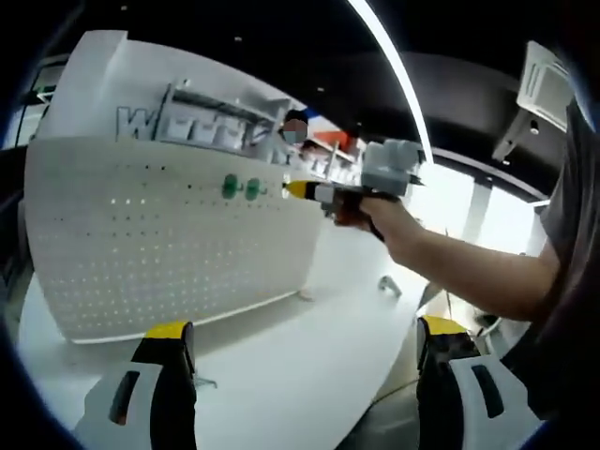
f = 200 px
the surface at (216,77) z distance from camera: 2.0 m
the surface at (165,136) depth (from camera): 1.5 m
distance between the surface at (179,314) and the surface at (231,133): 2.2 m
the surface at (314,266) or the surface at (231,133) farther away: The surface at (231,133)
